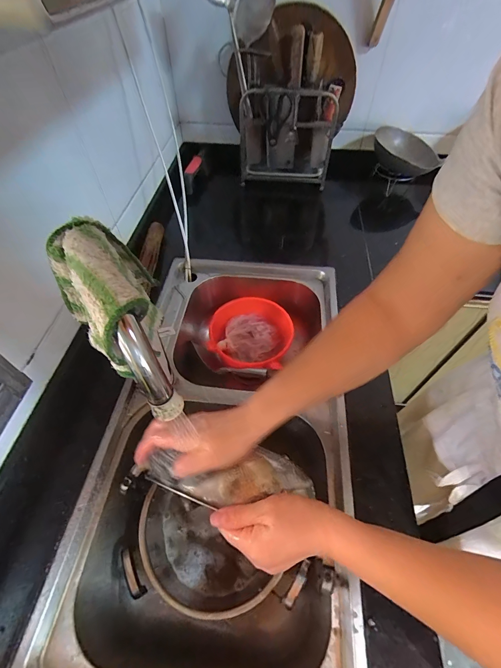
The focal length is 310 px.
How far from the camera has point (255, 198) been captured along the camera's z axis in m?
1.006

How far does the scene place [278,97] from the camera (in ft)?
2.603

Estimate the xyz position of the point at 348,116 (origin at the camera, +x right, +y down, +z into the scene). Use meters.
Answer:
(0.286, -0.637, 0.895)

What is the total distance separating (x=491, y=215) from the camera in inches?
9.44

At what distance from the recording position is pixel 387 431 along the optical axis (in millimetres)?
529

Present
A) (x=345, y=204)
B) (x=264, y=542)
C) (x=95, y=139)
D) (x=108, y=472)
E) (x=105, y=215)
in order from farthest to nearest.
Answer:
(x=345, y=204), (x=105, y=215), (x=95, y=139), (x=108, y=472), (x=264, y=542)

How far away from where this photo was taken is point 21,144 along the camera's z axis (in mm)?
595

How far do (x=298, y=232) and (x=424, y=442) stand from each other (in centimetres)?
78.1

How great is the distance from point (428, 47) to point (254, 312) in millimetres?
888

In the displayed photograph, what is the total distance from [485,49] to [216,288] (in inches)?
40.64

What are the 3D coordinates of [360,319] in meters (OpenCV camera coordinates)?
(0.128, -0.017, 0.356)

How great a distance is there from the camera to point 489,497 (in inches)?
14.18

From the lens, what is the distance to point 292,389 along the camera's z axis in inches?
14.00

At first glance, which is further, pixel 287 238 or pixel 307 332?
pixel 287 238

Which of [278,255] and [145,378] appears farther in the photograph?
[278,255]

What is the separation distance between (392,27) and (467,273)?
918 mm

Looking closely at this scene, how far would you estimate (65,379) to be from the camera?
1.822 feet

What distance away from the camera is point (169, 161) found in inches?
40.19

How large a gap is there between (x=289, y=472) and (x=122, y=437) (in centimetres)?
29.1

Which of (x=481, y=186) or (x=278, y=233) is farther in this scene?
(x=278, y=233)

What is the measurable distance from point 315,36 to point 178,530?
1.088 meters

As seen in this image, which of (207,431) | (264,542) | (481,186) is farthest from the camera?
(207,431)

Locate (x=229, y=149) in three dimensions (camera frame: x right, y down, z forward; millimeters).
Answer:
(-67, -586, 974)
